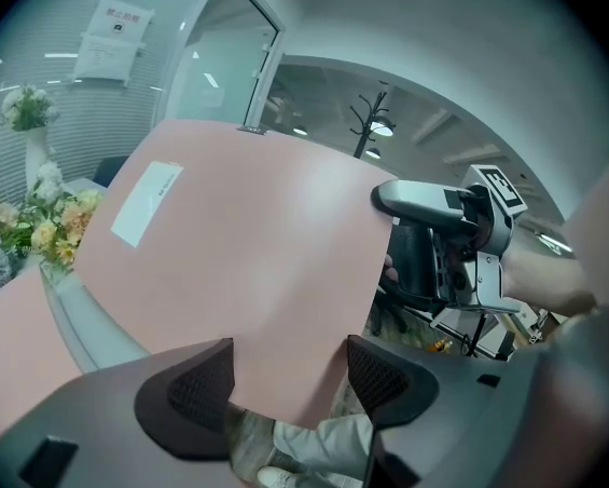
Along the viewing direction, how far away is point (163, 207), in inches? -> 5.1 in.
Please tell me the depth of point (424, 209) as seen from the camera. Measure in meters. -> 0.131 m.
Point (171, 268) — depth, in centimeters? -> 11.6 cm.
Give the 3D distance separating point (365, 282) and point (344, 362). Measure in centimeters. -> 6.5 cm.
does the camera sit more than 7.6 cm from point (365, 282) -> Yes.
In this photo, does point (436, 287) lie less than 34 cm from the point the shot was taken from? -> Yes.
